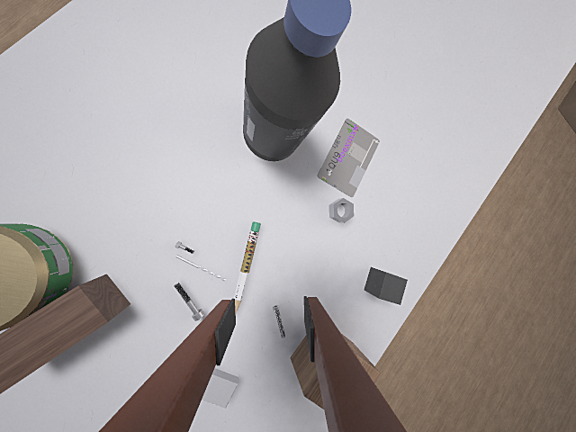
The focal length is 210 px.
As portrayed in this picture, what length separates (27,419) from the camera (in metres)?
0.192

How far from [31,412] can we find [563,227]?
2.338 meters

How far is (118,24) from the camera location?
0.695ft

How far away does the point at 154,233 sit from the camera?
8.54 inches

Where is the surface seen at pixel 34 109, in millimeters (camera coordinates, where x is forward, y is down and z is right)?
(196, -98, -234)

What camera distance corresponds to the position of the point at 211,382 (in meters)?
0.215

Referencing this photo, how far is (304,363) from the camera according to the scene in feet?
0.724

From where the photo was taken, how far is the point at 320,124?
25.9cm

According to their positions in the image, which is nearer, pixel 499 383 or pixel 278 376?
pixel 278 376

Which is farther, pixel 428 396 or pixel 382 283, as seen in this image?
pixel 428 396

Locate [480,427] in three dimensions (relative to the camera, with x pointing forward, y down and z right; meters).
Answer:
(1.200, 1.192, 1.086)

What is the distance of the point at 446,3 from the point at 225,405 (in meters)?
0.584

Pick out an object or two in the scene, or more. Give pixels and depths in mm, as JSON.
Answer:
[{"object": "nut", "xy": [346, 207], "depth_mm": 258}, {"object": "pencil", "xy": [247, 264], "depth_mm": 228}, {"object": "block", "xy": [220, 388], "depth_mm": 217}, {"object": "bottle", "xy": [292, 76], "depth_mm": 120}, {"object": "bolt", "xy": [279, 320], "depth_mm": 238}]

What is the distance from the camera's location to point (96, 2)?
0.683 feet

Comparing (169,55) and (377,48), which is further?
(377,48)

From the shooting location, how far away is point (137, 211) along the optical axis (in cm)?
21.4

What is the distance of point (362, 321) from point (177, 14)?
1.335 ft

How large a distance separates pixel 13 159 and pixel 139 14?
184mm
